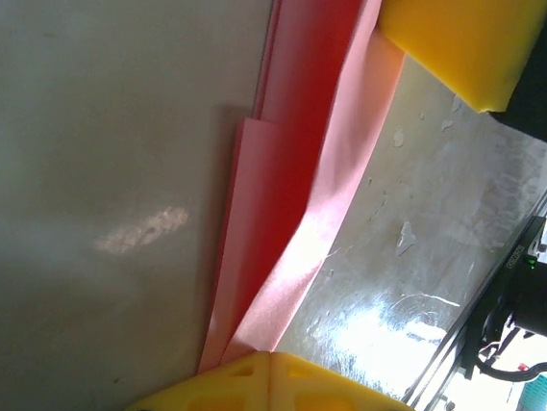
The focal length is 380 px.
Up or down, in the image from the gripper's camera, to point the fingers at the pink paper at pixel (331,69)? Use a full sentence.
For the jaws to point directly at the pink paper, the camera frame direction is up.
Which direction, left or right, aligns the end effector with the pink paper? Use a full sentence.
Compared with the jaws, the pink paper is off to the right.
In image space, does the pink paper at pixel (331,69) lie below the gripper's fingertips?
No.
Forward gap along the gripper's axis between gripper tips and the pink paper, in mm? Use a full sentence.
Measured along the approach axis, the fingertips are short of the pink paper by 15 mm.
